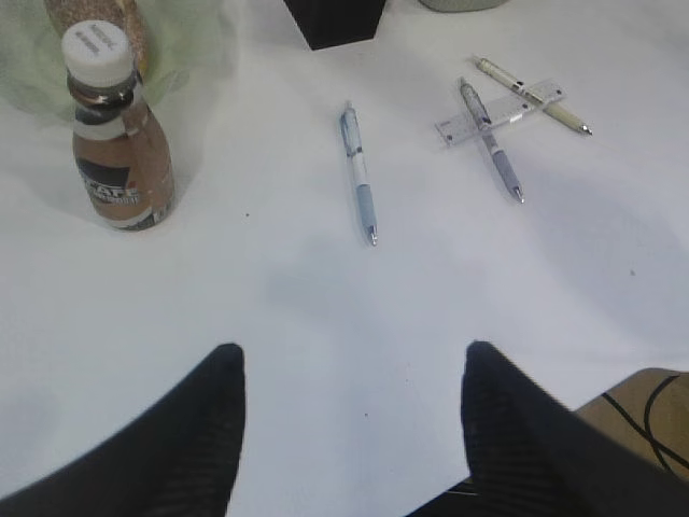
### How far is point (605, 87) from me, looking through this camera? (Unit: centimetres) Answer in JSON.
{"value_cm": 58.9}

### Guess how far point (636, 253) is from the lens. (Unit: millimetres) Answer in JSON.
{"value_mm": 497}

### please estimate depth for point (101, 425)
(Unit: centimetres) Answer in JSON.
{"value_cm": 33.9}

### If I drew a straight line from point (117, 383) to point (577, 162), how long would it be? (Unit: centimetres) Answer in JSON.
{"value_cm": 45.5}

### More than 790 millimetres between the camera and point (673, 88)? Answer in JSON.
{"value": false}

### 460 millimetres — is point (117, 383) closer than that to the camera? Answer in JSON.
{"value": true}

